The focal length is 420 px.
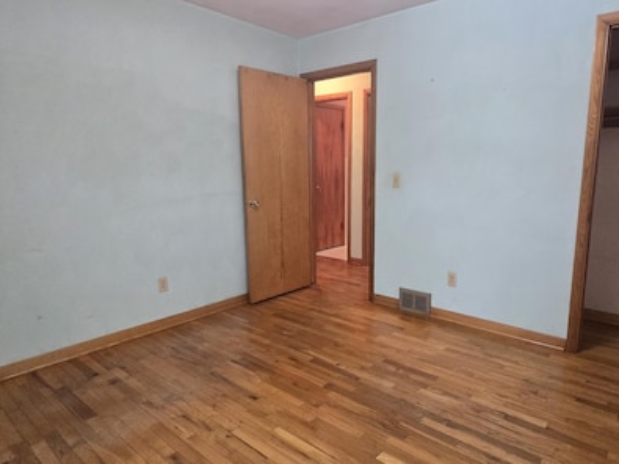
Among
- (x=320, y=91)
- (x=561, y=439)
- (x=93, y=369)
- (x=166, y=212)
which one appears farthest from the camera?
(x=320, y=91)

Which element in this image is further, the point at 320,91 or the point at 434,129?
the point at 320,91

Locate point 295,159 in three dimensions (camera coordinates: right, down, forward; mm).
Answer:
(-110, -635, 3674)

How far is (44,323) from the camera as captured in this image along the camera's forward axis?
2.53 m

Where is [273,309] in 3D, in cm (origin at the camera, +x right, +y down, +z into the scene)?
(-28, 63, 342)

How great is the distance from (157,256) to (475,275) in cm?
222

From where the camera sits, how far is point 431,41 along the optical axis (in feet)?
9.31

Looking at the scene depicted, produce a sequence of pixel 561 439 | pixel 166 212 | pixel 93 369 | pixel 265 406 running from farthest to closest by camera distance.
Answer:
pixel 166 212 → pixel 93 369 → pixel 265 406 → pixel 561 439

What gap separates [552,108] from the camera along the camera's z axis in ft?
7.83

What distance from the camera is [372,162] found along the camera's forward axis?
3288mm

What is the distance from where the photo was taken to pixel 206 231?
325 centimetres

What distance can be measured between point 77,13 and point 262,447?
98.3 inches

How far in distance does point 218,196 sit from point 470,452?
2.42m

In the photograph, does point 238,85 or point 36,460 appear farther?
point 238,85

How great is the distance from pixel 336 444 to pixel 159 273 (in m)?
1.82

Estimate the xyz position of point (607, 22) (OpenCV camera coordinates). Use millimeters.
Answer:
(1599, -1121, 2140)

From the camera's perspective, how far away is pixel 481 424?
6.00 ft

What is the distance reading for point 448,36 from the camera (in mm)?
2752

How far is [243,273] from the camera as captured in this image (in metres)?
3.55

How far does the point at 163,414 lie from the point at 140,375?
1.54 ft

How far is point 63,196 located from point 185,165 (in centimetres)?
80

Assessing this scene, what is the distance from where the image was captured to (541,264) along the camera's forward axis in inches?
101
